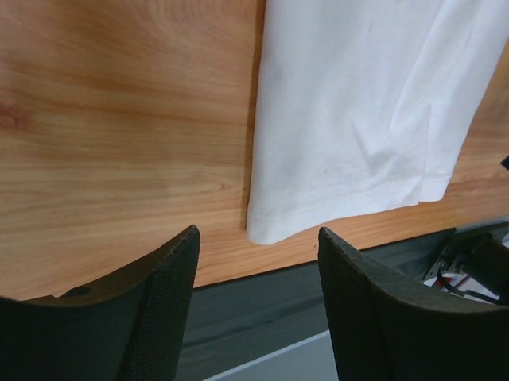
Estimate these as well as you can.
[INFO] the t-shirt at [358, 120] depth along approach from the fingertips: 0.076 m
[INFO] the t-shirt at [358, 120] left or right of hand: Right
